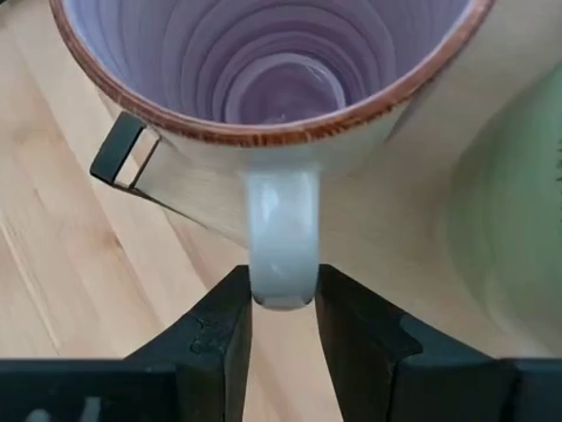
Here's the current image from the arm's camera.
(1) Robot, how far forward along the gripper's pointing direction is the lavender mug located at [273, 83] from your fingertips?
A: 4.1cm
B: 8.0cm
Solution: A: 4.1cm
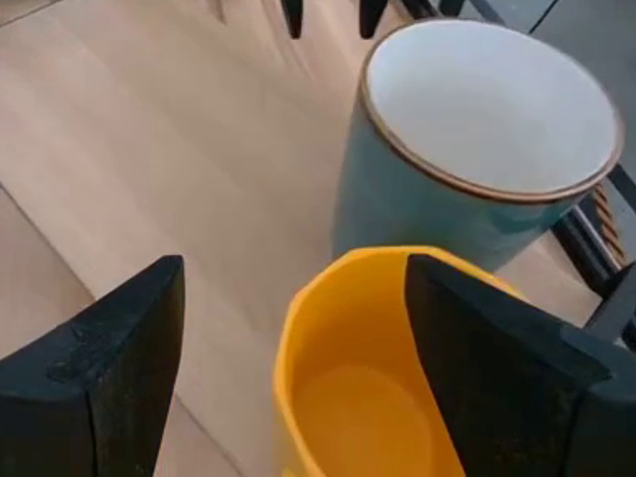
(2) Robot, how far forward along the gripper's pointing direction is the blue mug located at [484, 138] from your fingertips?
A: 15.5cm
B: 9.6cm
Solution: B: 9.6cm
